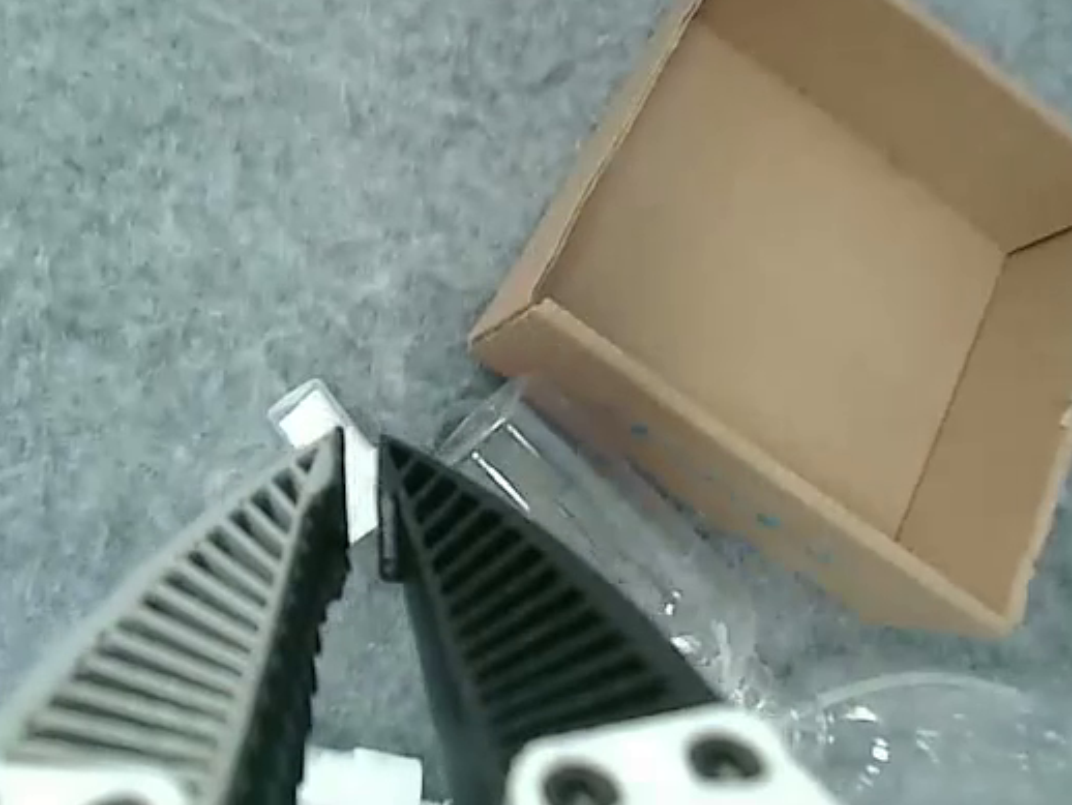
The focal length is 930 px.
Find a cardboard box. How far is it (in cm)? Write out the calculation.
Position in the image: (818, 259)
Edge pixels: (708, 514), (1006, 81)
Apparent size = √((1006 − 708)² + (514 − 81)²) = 526 px
Real size ≈ 16.2 cm
Distance = focal length × real size / apparent size = 930 × 16.2 / 526 = 28.6 cm
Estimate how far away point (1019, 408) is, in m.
0.282
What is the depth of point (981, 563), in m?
0.255
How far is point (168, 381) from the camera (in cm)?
24.7
